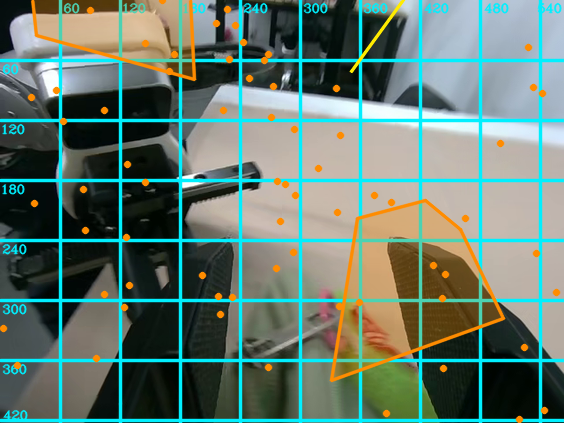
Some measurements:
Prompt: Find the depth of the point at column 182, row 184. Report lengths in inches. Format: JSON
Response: {"result_in": 6.5}

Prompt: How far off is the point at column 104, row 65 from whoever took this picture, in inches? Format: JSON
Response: {"result_in": 4.6}

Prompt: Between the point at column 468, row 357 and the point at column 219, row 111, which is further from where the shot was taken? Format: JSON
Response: {"result": "point at column 219, row 111"}

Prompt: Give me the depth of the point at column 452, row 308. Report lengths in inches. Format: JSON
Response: {"result_in": 2.7}

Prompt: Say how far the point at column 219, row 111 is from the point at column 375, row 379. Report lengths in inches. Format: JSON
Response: {"result_in": 21.3}

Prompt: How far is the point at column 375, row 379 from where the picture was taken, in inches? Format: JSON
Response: {"result_in": 7.8}

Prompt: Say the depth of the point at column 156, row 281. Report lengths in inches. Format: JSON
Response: {"result_in": 6.1}

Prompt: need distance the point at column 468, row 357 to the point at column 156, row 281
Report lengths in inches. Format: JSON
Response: {"result_in": 5.0}

